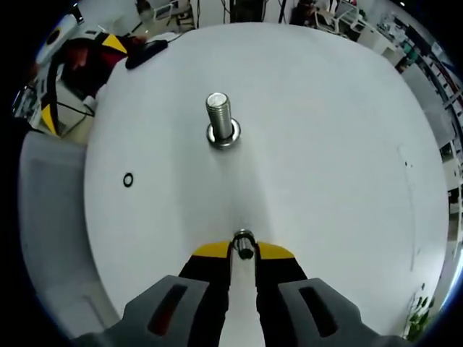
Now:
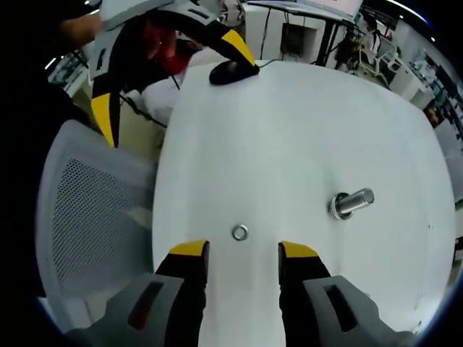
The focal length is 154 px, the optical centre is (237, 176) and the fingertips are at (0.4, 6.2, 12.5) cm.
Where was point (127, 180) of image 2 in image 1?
[66, 163]
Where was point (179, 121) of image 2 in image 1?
[106, 110]
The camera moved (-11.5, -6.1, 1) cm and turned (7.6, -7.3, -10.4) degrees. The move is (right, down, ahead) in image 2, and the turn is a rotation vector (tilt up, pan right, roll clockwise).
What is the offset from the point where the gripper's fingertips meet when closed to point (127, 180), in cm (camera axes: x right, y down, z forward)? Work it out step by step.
Same point in image 1: (66, 163)
Lens distortion: too large to triangulate
Depth by eye ≈ 17.4 cm
Right of the camera ≈ -15.2 cm
Down from the camera ≈ 0.5 cm
Offset = (right, down, depth) - fingertips = (-15.2, 0.5, 17.4) - (0.4, 6.2, 12.5) = (-15.6, -5.7, 4.9) cm
Would the fingertips close on that exact spot? no
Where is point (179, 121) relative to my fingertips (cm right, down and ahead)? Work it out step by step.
Same point in image 1: (106, 110)
Lens distortion: too large to triangulate
Depth by eye ≈ 23.7 cm
Right of the camera ≈ -9.9 cm
Down from the camera ≈ -9.4 cm
Offset = (right, down, depth) - fingertips = (-9.9, -9.4, 23.7) - (0.4, 6.2, 12.5) = (-10.3, -15.6, 11.2) cm
Would the fingertips close on that exact spot? no
